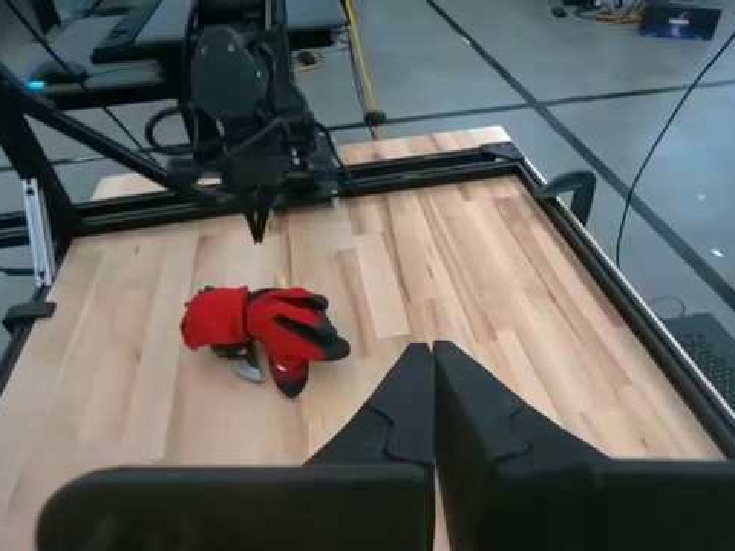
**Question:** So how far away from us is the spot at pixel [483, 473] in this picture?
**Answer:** 6.6 cm

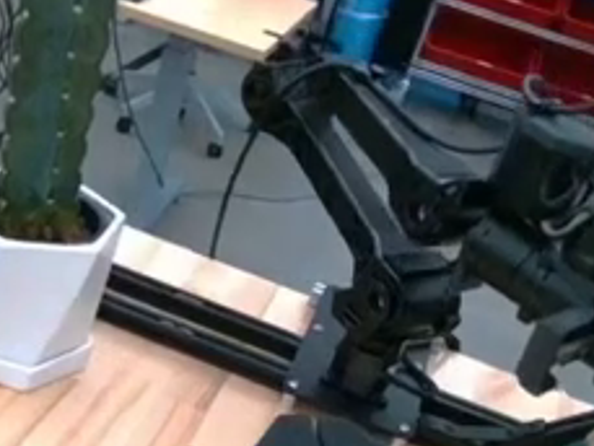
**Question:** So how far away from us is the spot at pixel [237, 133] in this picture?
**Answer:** 348.1 cm

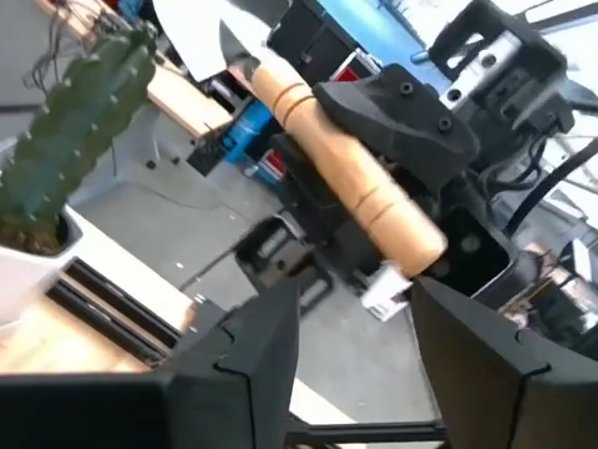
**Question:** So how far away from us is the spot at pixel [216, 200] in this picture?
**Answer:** 332.0 cm

